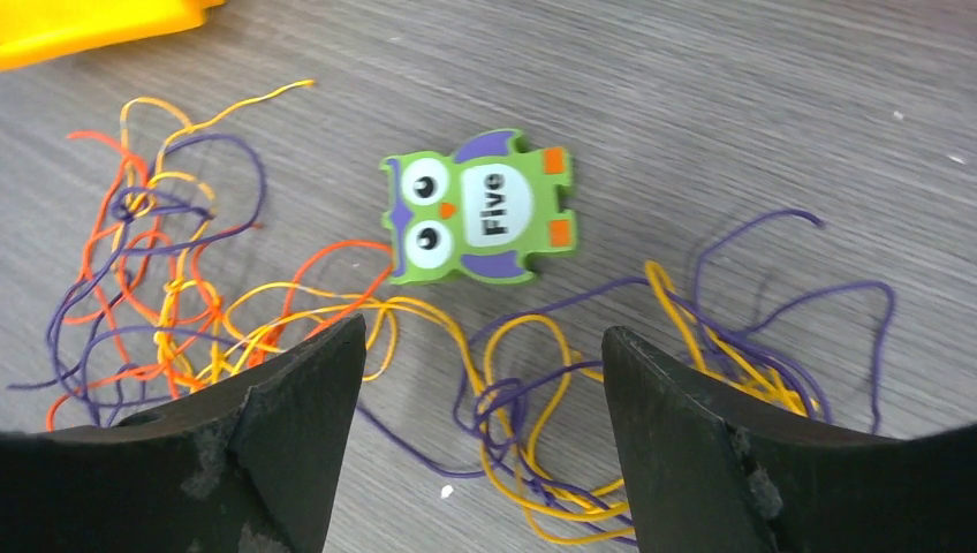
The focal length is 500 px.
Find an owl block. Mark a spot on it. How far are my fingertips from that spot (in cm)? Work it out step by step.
Where the fingertips would meet: at (481, 334), depth ≈ 14.9 cm
Owl block: at (476, 218), depth ≈ 17.5 cm
Forward = object depth - fingertip depth = 17.5 - 14.9 = 2.6 cm
Right of the fingertips ≈ -0.2 cm
Down from the fingertips ≈ -3.8 cm
Total distance = √(forward² + right² + down²) = √(2.6² + (-0.2)² + (-3.8)²) = 4.6 cm
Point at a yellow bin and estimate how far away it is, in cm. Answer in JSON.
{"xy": [52, 29], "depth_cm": 21.0}
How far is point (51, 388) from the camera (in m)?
0.242
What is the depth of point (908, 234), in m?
0.158
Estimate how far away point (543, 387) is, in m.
0.183
